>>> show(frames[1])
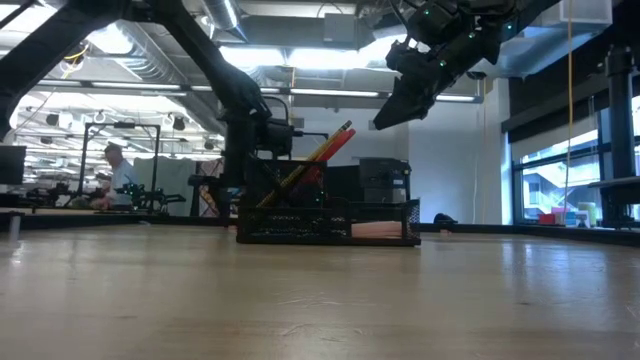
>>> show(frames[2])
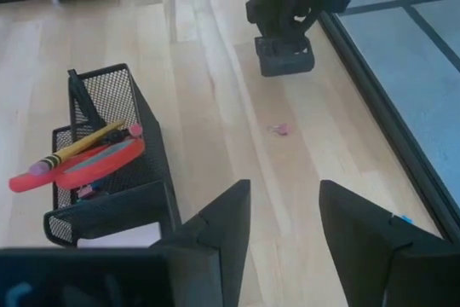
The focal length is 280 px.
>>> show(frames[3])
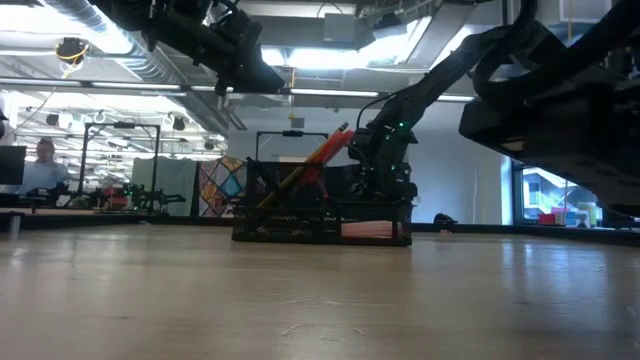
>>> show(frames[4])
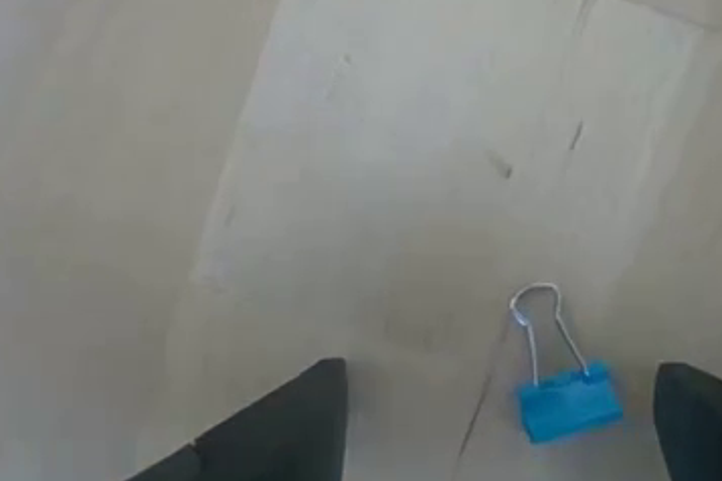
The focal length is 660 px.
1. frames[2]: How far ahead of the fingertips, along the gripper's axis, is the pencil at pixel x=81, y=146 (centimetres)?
7.9 cm
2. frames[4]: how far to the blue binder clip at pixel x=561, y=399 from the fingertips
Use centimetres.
1.2 cm
